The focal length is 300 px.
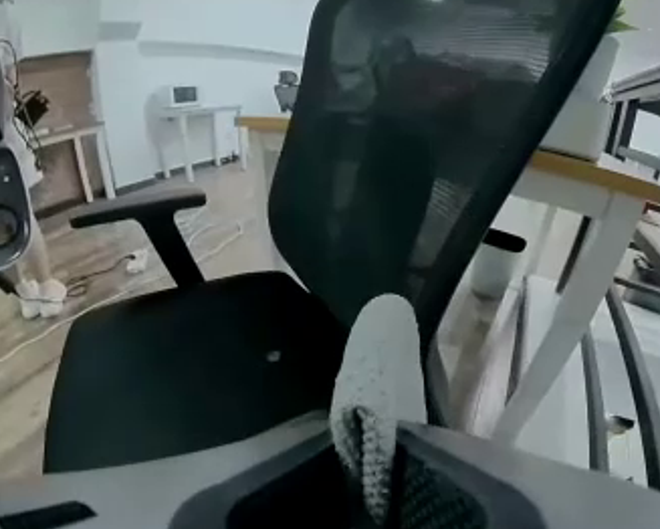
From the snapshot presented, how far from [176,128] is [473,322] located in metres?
3.50

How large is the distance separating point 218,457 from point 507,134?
0.25m

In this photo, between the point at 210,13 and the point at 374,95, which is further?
the point at 210,13

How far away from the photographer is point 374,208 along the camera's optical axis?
0.33m

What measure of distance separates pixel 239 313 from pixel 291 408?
216 mm

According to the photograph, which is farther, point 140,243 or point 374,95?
point 140,243

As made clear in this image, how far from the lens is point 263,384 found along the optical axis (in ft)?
1.32

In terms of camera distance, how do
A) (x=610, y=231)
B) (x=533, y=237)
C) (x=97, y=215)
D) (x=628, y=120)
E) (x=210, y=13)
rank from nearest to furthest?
(x=610, y=231), (x=97, y=215), (x=628, y=120), (x=533, y=237), (x=210, y=13)

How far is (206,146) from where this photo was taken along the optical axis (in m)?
3.60

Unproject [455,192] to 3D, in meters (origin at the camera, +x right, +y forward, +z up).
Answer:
(0.102, 0.234, 0.060)

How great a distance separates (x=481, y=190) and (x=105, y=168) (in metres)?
2.83

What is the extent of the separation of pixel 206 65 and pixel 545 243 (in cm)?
385.3

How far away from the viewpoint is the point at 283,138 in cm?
60.9

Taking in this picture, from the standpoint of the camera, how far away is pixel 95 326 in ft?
1.58

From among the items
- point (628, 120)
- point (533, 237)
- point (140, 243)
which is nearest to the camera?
point (628, 120)

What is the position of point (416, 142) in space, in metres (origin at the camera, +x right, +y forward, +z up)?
(0.081, 0.272, 0.118)

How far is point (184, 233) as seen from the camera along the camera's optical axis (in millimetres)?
1956

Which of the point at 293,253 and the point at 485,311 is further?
the point at 485,311

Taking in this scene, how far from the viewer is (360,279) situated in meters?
0.36

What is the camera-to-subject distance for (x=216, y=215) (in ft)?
7.40

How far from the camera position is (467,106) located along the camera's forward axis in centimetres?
22.2

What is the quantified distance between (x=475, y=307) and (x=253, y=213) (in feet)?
5.56

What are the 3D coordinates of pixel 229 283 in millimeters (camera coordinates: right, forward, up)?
(-204, 607, -38)
